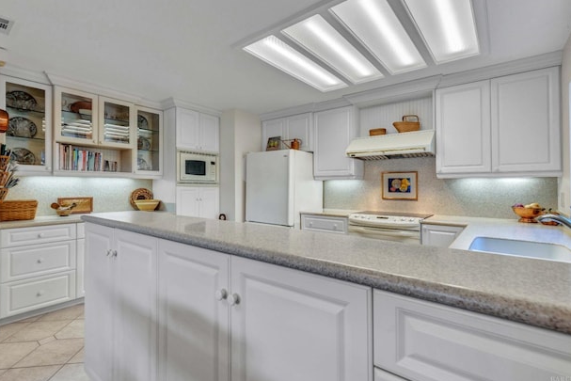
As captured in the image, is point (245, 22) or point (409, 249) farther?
point (245, 22)

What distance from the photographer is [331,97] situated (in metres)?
3.74

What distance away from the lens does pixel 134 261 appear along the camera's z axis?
4.36ft

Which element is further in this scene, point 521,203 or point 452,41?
point 521,203

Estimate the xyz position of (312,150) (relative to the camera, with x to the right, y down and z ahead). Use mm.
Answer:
(396, -589, 4144)

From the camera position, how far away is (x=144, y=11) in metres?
1.93

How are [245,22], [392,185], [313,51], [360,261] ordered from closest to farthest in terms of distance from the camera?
[360,261] < [245,22] < [313,51] < [392,185]

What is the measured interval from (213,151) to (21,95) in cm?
218

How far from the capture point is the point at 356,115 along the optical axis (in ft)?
12.6

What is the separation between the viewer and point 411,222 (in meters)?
2.94

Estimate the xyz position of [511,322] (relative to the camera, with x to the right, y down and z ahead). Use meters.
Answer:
(0.38, 0.22, 0.49)

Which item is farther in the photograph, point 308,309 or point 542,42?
point 542,42

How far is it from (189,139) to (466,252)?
150 inches

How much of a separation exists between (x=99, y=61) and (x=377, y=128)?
3.19 metres

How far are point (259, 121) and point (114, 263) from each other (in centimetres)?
356

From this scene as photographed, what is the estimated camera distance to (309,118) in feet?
13.6

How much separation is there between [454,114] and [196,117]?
327cm

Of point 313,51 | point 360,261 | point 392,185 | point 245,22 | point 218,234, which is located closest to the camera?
point 360,261

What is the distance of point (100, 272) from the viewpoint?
158cm

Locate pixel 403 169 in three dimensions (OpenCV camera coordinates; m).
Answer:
(1.49, -0.26, 3.61)

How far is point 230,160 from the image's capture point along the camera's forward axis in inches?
168

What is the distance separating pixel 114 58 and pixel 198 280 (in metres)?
2.54

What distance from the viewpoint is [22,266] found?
2643 mm
